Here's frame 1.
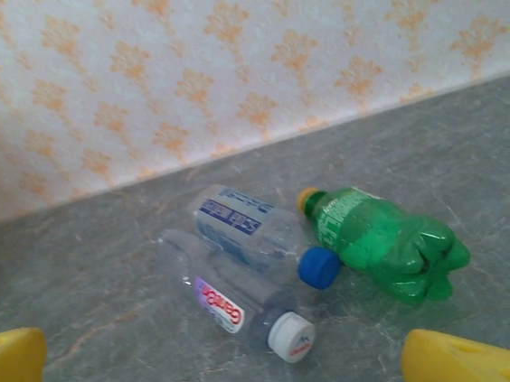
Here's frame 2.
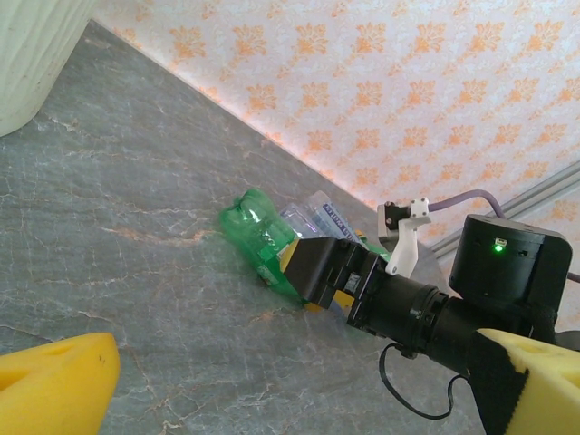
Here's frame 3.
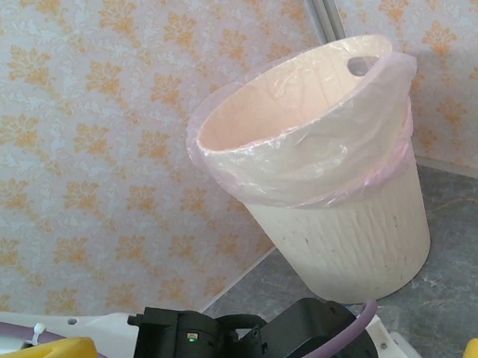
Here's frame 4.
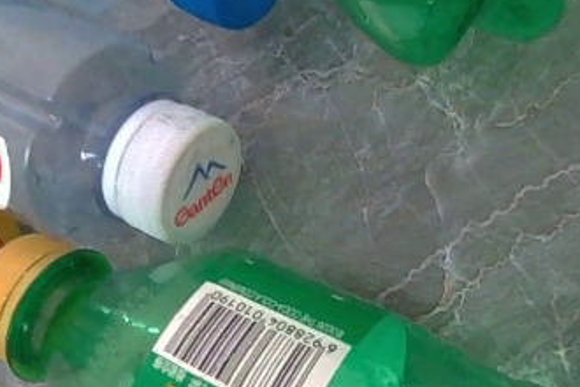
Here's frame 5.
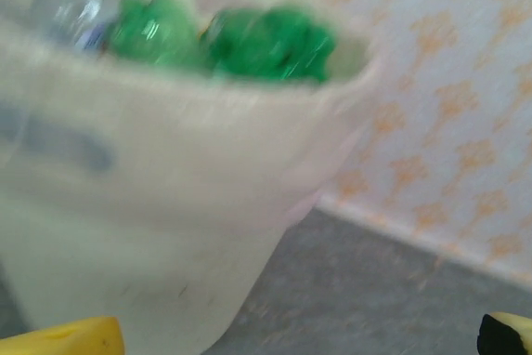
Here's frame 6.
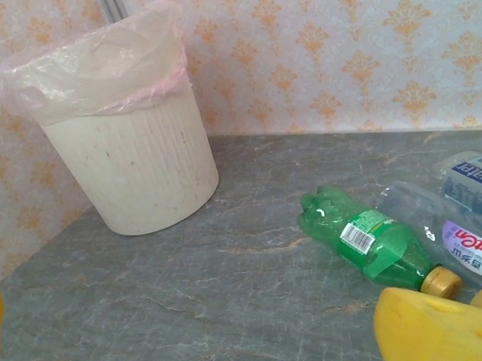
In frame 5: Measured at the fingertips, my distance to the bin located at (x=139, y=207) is 10.2 cm.
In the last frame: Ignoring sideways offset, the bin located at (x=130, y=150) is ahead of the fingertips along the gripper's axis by 40.1 cm.
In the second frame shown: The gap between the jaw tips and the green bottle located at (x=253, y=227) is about 28.3 cm.
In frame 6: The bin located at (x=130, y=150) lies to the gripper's left.
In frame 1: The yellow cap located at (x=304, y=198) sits 27.7 cm from the gripper's fingertips.
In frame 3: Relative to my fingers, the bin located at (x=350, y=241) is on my right.
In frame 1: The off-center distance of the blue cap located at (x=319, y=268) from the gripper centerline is 7.3 cm to the right.
